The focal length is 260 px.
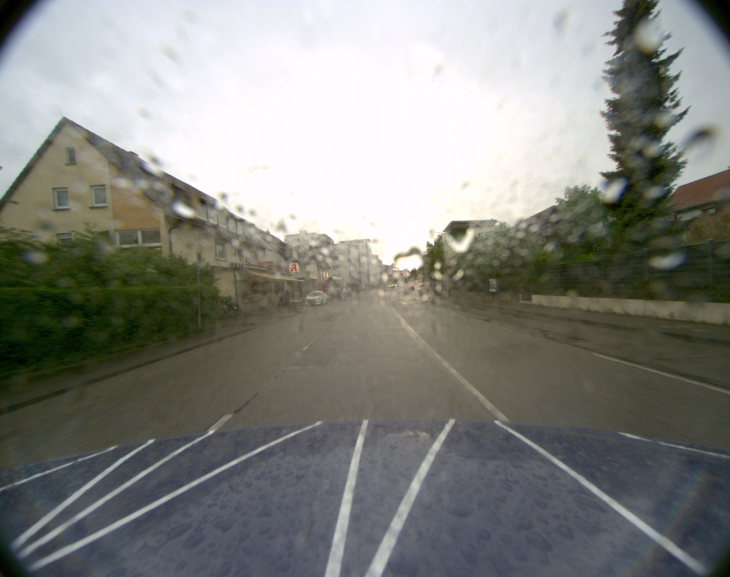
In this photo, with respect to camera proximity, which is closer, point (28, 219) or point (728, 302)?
point (728, 302)

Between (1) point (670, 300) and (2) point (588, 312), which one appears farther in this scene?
(2) point (588, 312)

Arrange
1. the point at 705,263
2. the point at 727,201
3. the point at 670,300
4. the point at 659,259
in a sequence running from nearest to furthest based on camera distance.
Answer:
the point at 705,263 → the point at 670,300 → the point at 659,259 → the point at 727,201

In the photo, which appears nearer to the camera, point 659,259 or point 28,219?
point 659,259

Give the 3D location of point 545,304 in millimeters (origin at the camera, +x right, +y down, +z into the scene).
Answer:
(10363, 760, 14839)

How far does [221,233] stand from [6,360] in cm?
1603

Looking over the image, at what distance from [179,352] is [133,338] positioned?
122 cm

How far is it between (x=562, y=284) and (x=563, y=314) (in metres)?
3.72

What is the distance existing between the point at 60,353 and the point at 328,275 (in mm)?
53752

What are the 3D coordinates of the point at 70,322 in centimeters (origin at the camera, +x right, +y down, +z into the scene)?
(-642, 68, 556)

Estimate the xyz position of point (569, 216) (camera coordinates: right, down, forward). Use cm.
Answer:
(2514, -929, 3172)

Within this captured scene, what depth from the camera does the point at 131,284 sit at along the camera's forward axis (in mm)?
8236

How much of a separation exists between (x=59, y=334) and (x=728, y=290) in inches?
680

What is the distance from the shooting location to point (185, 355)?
691cm

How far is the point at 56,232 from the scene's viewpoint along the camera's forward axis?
48.6ft

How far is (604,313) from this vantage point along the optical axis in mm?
10997

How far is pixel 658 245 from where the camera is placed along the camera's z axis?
11.4m

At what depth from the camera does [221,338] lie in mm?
9133

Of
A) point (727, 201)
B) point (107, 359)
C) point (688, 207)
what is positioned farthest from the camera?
point (688, 207)

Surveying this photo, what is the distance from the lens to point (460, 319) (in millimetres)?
12635

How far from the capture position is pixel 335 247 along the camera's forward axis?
254ft

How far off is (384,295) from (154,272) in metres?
40.8

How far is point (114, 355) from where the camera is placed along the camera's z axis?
261 inches
